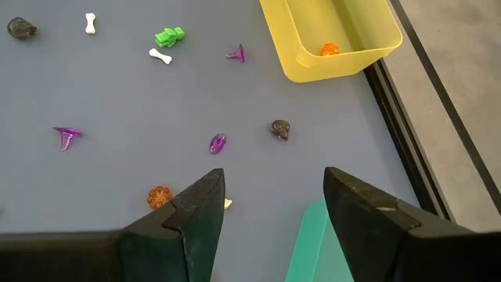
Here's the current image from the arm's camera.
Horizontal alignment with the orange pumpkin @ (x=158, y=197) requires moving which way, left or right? Hmm, left.
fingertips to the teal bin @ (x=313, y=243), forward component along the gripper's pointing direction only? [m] Approx. 0.077 m.
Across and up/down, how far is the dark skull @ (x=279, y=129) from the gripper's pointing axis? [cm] Aligning the claw with the dark skull @ (x=279, y=129) in the gripper's frame takes 2.3 cm right and 3.3 cm down.
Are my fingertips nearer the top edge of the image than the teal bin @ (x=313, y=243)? Yep.
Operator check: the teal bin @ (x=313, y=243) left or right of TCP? Should be right.
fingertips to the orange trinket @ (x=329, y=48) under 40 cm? Yep
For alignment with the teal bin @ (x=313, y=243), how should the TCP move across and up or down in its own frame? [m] The alignment correction needed for the teal bin @ (x=313, y=243) in the gripper's frame is 0.044 m right and 0.103 m down.
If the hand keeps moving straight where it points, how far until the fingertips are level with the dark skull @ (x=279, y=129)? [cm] 17.4 cm along the approach axis.
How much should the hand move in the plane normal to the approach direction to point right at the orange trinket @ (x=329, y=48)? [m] The alignment correction needed for the orange trinket @ (x=329, y=48) in the end effector's frame is 0.093 m right and 0.051 m up.
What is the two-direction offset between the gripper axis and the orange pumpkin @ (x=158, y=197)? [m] The gripper should go 0.097 m left and 0.080 m down.
